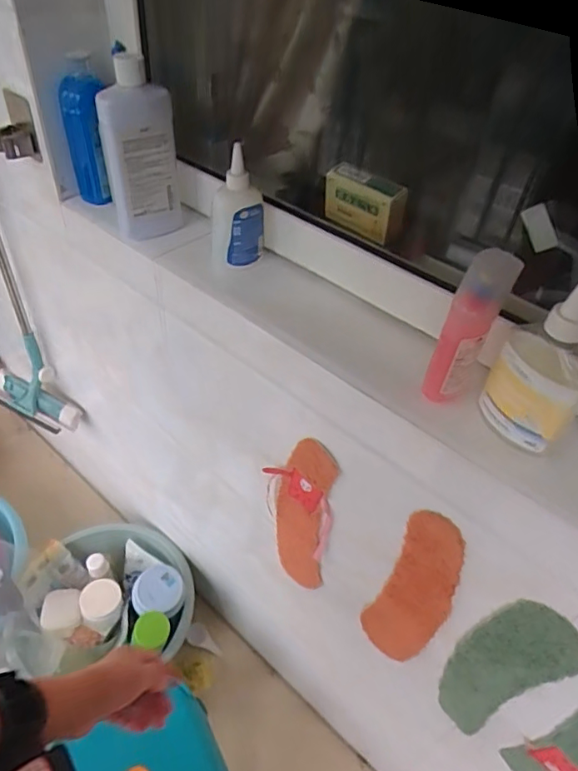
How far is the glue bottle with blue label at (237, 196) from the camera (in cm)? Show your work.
Edge pixels: (237, 141), (237, 267)
Real span ≈ 15.3 cm
Apparent span = 267 - 141 = 126 px
Focal length ≈ 530 px
Distance from the camera = focal length * real span / apparent span = 530 * 15.3 / 126 = 64.4 cm
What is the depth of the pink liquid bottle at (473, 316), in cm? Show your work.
Edge pixels: (504, 250), (431, 401)
Real span ≈ 15.1 cm
Apparent span = sqrt((504 - 431)^2 + (401 - 250)^2) = 168 px
Distance from the camera = focal length * real span / apparent span = 530 * 15.1 / 168 = 47.6 cm
